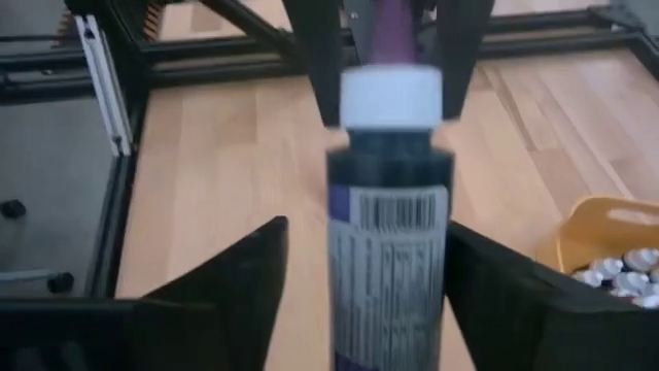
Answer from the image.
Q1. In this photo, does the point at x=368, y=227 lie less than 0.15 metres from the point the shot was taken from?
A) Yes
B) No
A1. A

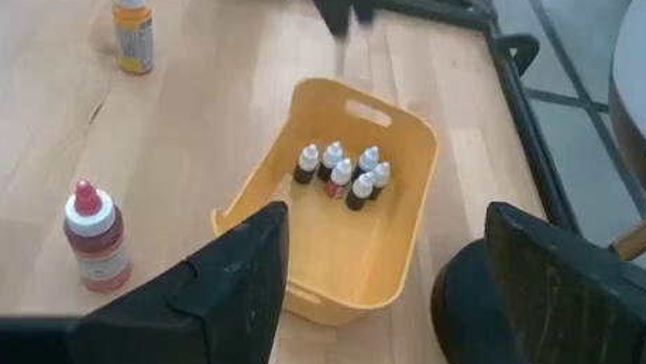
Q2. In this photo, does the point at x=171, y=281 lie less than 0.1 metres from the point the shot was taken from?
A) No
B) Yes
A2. B

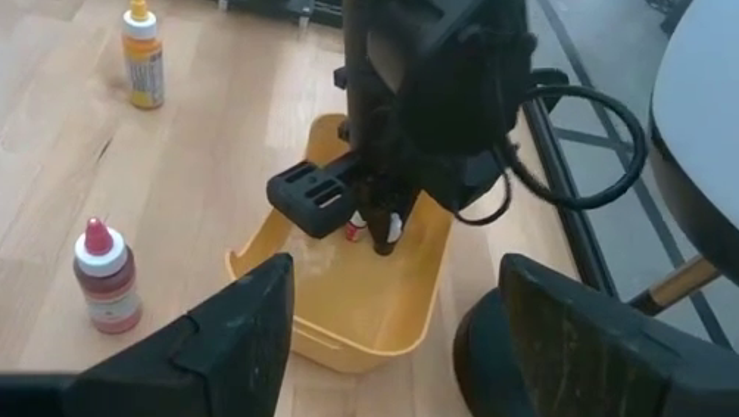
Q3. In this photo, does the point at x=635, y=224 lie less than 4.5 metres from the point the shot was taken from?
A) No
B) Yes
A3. B

